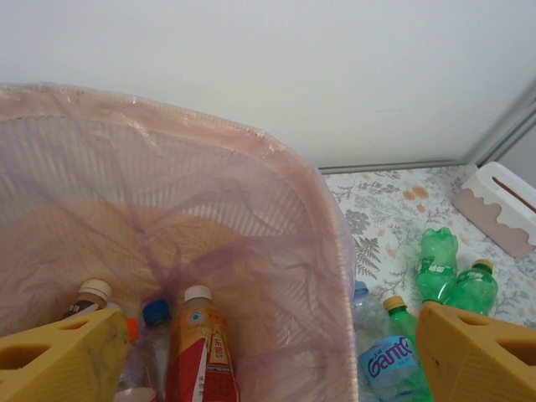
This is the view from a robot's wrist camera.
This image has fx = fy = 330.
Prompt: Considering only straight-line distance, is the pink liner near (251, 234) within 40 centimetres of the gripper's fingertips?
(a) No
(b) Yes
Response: b

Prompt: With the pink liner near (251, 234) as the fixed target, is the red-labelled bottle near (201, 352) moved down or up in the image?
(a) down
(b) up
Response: b

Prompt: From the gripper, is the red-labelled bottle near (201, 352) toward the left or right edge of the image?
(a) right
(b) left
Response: b

